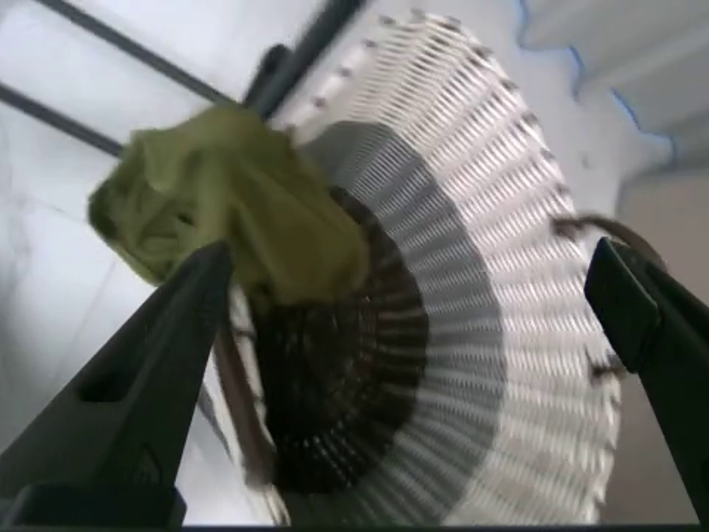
[INFO] closer: pixel (15, 71) or pixel (585, 183): pixel (15, 71)
[INFO] pixel (31, 104) distance from lens: 61.7 cm
[INFO] pixel (67, 40) distance from lens: 64.0 cm
[INFO] spatial distance pixel (15, 71) to pixel (67, 40): 7.7 cm
[INFO] pixel (341, 361) distance from lens: 75.7 cm
[INFO] pixel (563, 77) depth estimate: 108.5 cm
[INFO] pixel (573, 486) distance from viewpoint: 40.6 cm
